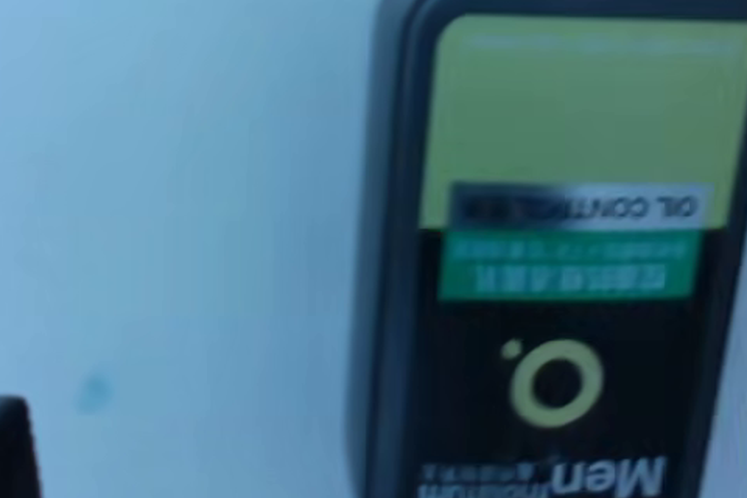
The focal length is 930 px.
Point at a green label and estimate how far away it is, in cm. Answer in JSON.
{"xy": [487, 265], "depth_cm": 19.0}
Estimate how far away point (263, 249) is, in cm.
20.4
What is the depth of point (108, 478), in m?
0.212
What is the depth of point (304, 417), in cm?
21.8
